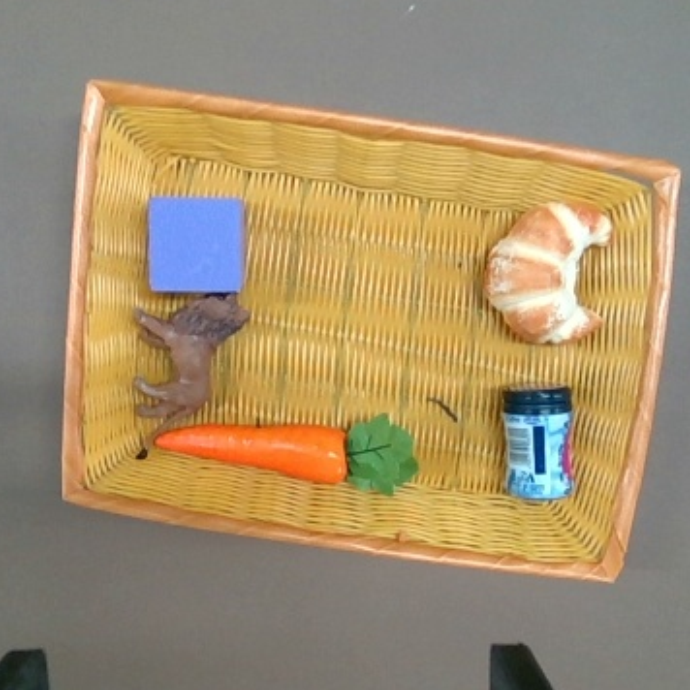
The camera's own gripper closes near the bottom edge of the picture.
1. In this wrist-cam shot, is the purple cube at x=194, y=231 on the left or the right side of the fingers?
Left.
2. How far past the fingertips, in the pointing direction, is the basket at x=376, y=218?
396 mm.
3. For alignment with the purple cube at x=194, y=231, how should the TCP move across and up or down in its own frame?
68 mm to the left, 120 mm up.
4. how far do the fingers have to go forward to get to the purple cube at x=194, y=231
335 mm.
